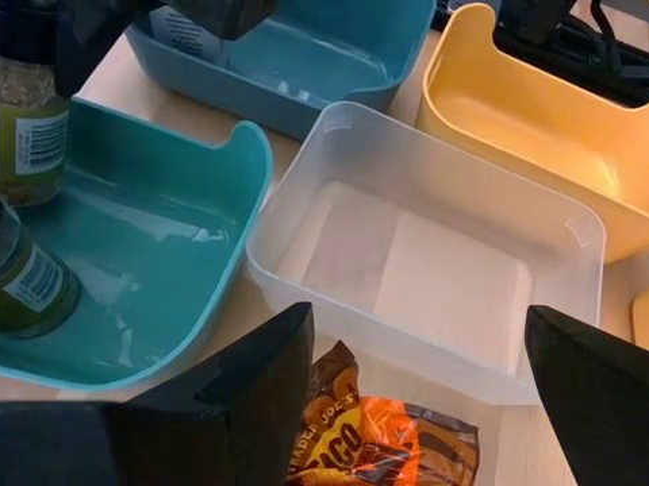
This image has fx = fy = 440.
### Tell me the distance from the viewpoint to the large yellow bin at (568, 149). Answer in centimeters. Number only.
37.2

### What's the camera's distance to the orange-brown packet at (372, 432), in centimeters? Number only.
22.5

### Identify whichever of the spot at pixel (492, 305) and the spot at pixel (527, 440) lies farther from the camera.
spot at pixel (492, 305)

### Quick check: how far is the orange-brown packet at (372, 432) from the large yellow bin at (568, 149), in centimeters? Number only.
30.4

### For the log: distance between the spot at pixel (459, 408) and the spot at pixel (221, 289), in centimeters? Number only.
16.2

### how far away is the spot at pixel (221, 289) from the camera in this shot
Answer in centimeters. Number only.
18.6

